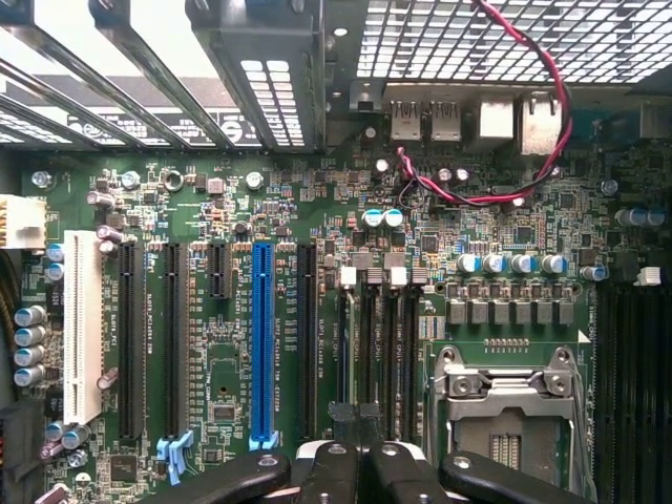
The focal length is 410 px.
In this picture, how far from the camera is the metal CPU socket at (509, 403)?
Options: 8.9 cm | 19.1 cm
19.1 cm
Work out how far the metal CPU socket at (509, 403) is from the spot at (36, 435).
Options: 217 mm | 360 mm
217 mm
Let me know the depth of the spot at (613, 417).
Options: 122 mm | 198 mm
198 mm
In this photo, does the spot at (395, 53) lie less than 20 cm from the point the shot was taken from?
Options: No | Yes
Yes
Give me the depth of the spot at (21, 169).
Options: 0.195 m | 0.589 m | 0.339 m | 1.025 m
0.195 m
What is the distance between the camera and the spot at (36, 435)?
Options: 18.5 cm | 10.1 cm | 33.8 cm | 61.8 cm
18.5 cm
